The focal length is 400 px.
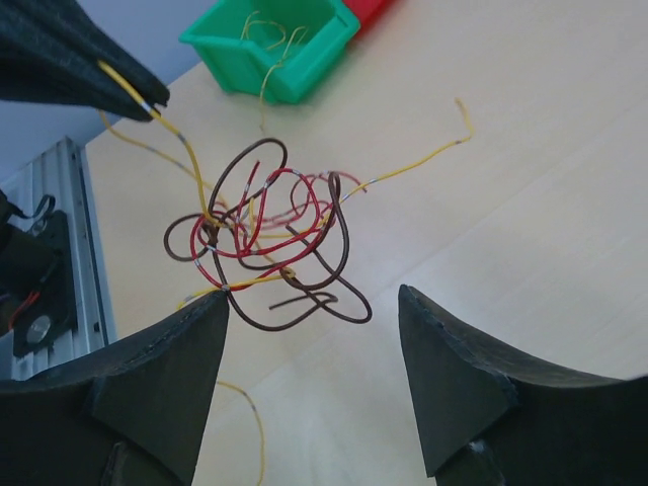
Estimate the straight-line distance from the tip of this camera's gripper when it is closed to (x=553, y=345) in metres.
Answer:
0.164

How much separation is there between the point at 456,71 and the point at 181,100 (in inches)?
14.99

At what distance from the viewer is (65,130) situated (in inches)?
24.83

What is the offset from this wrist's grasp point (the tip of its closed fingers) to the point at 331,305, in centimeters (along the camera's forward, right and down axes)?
(15.1, 0.9, 2.5)

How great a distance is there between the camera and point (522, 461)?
6.0cm

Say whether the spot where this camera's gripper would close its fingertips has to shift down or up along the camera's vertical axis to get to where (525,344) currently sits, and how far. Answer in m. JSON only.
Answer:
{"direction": "down", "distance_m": 0.040}

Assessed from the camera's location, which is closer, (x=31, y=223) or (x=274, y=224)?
(x=274, y=224)

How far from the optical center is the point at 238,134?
0.468 metres

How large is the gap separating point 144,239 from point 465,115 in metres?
0.345

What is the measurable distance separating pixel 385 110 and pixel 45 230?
438mm

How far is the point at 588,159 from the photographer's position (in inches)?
11.19

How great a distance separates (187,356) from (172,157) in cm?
44.1

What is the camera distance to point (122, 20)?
568mm

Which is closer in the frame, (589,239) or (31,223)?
(589,239)

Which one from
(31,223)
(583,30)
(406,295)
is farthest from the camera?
(31,223)

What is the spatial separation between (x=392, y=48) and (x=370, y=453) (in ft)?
1.329

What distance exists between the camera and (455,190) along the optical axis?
12.32 inches

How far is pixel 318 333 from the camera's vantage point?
29.1 cm

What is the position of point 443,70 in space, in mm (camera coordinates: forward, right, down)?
(393, 117, -173)

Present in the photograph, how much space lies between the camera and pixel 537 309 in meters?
0.244

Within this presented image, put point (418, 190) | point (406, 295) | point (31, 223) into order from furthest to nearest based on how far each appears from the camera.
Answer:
point (31, 223) → point (418, 190) → point (406, 295)

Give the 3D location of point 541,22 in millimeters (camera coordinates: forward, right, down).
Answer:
(376, 205, -212)

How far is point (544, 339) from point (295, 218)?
0.712 feet

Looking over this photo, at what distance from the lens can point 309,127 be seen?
0.425 meters

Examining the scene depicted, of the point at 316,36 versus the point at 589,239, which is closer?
the point at 589,239

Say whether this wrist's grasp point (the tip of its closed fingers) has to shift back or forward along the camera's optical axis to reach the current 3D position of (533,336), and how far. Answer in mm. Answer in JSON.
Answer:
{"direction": "forward", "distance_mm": 88}

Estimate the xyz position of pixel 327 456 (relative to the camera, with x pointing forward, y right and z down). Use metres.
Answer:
(0.245, 0.001, 0.129)
